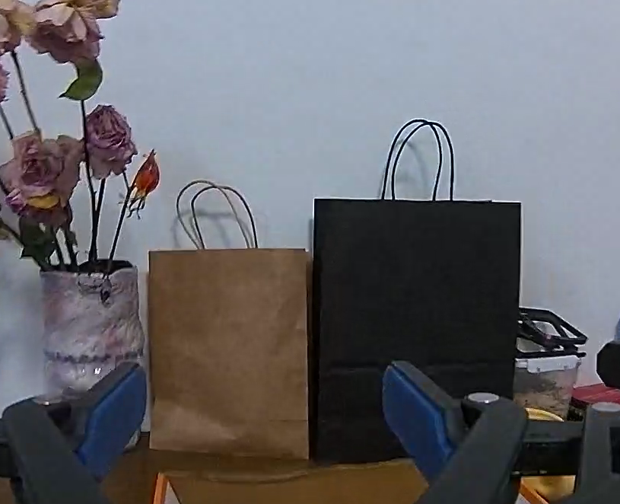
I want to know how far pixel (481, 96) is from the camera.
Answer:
Pixel (481, 96) lies at roughly 765 mm from the camera.
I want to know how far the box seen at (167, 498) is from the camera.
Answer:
The box seen at (167, 498) lies at roughly 469 mm from the camera.
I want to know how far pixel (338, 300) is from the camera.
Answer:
Pixel (338, 300) lies at roughly 669 mm from the camera.
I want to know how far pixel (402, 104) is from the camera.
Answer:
Pixel (402, 104) lies at roughly 757 mm from the camera.
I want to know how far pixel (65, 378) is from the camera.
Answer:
Pixel (65, 378) lies at roughly 633 mm from the camera.
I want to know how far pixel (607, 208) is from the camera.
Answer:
Pixel (607, 208) lies at roughly 798 mm from the camera.
